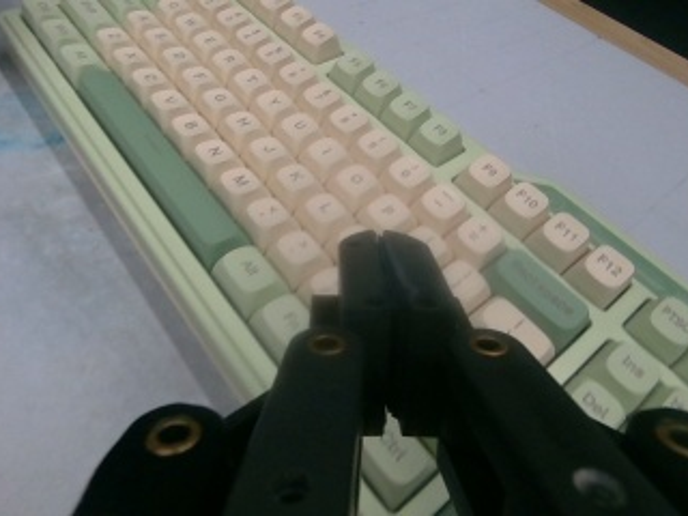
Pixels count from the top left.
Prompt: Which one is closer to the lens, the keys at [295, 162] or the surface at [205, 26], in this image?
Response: keys at [295, 162]

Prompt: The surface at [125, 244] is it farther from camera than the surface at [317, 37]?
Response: No.

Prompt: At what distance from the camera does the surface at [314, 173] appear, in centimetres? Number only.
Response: 18.9

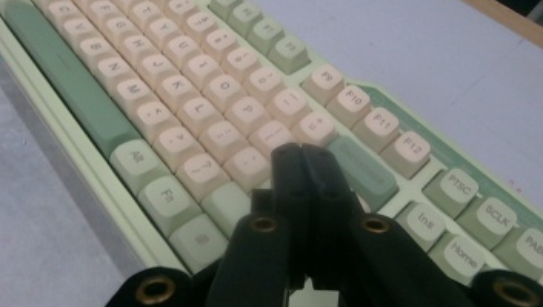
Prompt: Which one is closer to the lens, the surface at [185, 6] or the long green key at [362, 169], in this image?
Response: long green key at [362, 169]

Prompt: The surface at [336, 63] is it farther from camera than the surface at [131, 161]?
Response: Yes.

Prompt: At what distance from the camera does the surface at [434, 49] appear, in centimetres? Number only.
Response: 28.4

